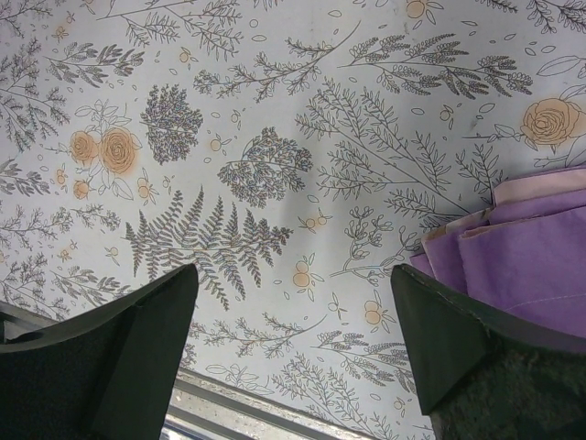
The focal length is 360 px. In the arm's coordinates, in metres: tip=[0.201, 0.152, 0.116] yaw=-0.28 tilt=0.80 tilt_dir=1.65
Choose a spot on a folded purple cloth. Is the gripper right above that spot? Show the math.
Folded purple cloth: pixel (532, 257)
Where the gripper would land: (349, 231)
Offset right in the image ≈ 0.108 m
Offset up in the image ≈ -0.007 m
Image right, in the arm's axes = (cos(yaw), sin(yaw)) = (cos(-0.28), sin(-0.28)) = (0.961, -0.276)
Image up, in the arm's axes = (-sin(yaw), cos(yaw)) = (0.276, 0.961)
Move = offset right * image right + offset up * image up = 0.108 * (0.961, -0.276) + (-0.007) * (0.276, 0.961) = (0.102, -0.037) m
New position = tip + move = (0.201, 0.152) + (0.102, -0.037) = (0.303, 0.115) m
Distance to move = sqrt(0.102^2 + (-0.037)^2) = 0.109 m
Lined up (within 0.02 m)? 0.109 >= 0.02, so no
